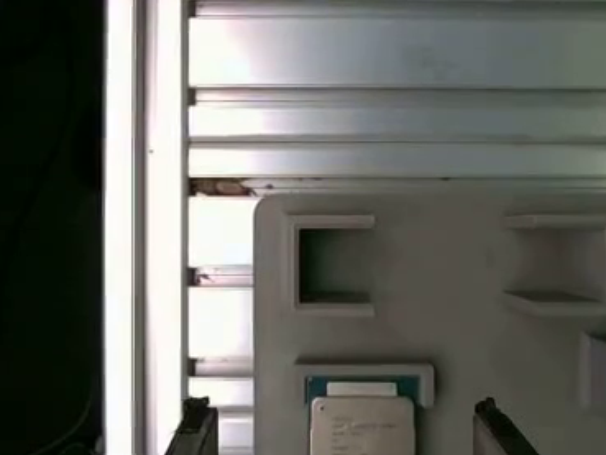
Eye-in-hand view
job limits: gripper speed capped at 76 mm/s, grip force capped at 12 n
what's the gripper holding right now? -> nothing, it looks empty
Please report the distance between the lens and the pale grey fixture plate at (467, 340). Answer in millimetres. Roughly is fine. -> 283 mm
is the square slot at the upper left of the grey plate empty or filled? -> it's empty.
distance camera the cpu at (363, 442)
Answer in millimetres. Roughly is fine. -> 269 mm
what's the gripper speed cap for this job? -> the gripper speed is capped at 76 mm/s.
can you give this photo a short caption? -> cpu in a grey fixture on metal slats
